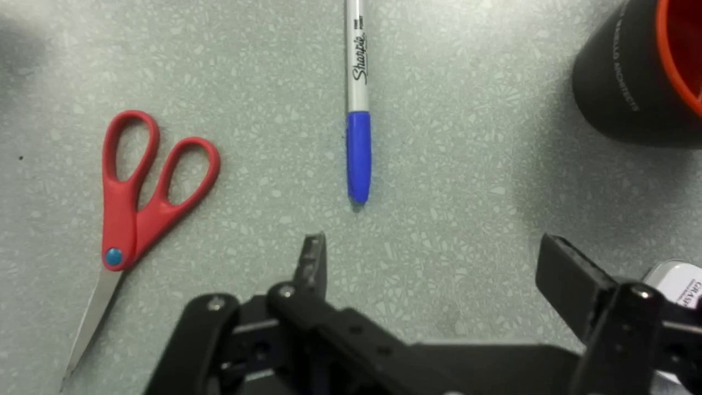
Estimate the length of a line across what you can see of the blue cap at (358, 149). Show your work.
Physical size ≈ 5.2 cm
Endpoints: (357, 112), (360, 203)
Size in the image = √((360 − 357)² + (203 − 112)²) = 91 px
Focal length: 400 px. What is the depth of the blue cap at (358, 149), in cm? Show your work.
Depth = focal length × physical size / size in the image = 400 × 5.2 / 91 = 22.9 cm
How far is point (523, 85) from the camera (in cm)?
23.2
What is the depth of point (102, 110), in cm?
24.8
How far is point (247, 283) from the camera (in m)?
0.246
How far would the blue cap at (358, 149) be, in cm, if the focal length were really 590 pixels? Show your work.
Depth = focal length × physical size / size in the image = 590 × 5.2 / 91 = 33.7 cm
